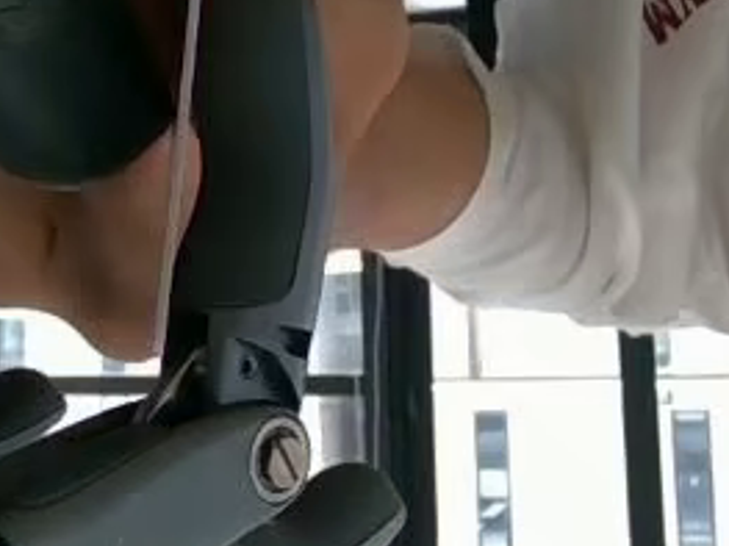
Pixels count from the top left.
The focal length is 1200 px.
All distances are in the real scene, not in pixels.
(1) Say how far the point at 627,439 is from the point at 461,345.
Solution: about 0.5 m
(2) What's the range from the camera to the point at 389,331?
Solution: about 3.6 m
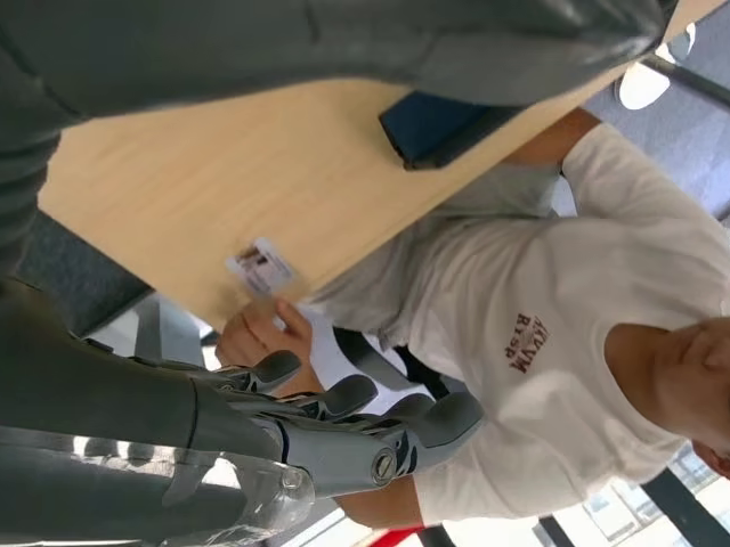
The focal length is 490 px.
(3) Say how far the point at 407,324 is from the point at 240,253.
Solution: about 0.5 m
(4) What's the range from the camera to the point at 301,262?
Solution: about 0.6 m
